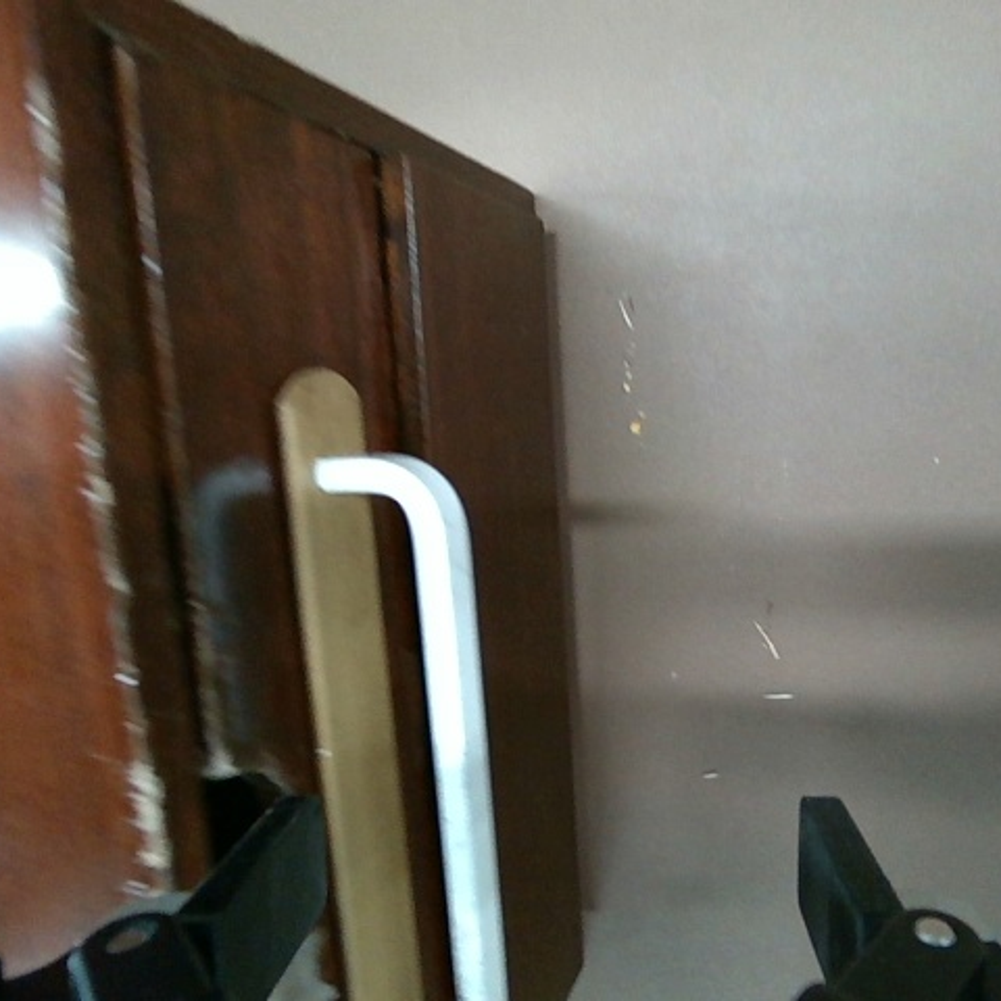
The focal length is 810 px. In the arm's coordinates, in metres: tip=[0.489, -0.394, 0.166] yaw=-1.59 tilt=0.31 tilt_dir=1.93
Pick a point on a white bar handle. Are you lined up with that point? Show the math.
White bar handle: at (445, 712)
Going straight down, the gripper lands at: (711, 577)
Gap right in the picture: about -0.034 m
Gap up in the picture: about 0.012 m, after correcting for the viewing angle (in raw pixels, the point is below the landing spot)
Picture right, in the arm's axes = (cos(yaw), sin(yaw)) = (cos(-1.59), sin(-1.59)) = (-0.019, -1.000)
Picture up, in the arm's axes = (-sin(yaw), cos(yaw)) = (1.000, -0.019)
Move = gap right * picture right + gap up * picture up = -0.034 * (-0.019, -1.000) + 0.012 * (1.000, -0.019) = (0.013, 0.034) m
Goal = tip + move = (0.489, -0.394) + (0.013, 0.034) = (0.502, -0.360) m
Length of the move = sqrt(0.013^2 + 0.034^2) = 0.036 m
Lined up (within 0.02 m)? 0.036 >= 0.02, so no
